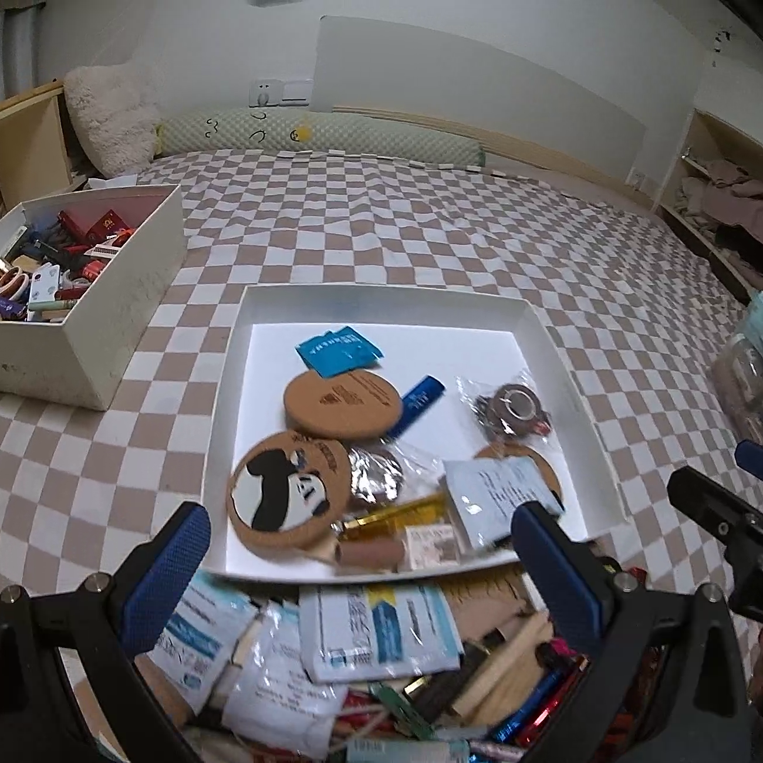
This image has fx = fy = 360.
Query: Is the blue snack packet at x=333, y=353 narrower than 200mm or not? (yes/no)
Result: Yes.
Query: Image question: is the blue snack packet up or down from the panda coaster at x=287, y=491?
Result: Up.
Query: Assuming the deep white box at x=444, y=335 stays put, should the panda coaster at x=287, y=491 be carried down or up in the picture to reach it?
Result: Up.
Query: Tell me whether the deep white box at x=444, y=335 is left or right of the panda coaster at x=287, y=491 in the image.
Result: Right.
